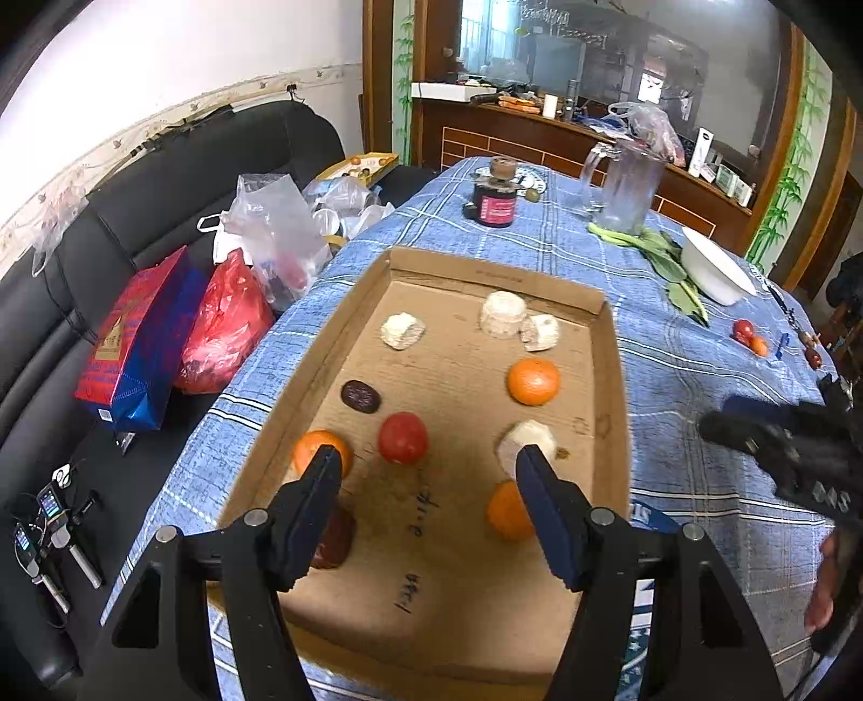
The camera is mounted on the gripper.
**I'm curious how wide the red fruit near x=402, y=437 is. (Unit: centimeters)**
Looks like 2.9cm.

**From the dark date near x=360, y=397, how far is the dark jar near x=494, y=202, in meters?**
They're about 0.297m apart.

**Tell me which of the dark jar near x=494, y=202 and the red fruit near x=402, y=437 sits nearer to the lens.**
I'd say the red fruit.

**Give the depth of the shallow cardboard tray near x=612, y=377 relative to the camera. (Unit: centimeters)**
That's 21.6cm.

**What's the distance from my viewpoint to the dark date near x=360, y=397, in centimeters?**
Looks like 20.9cm.

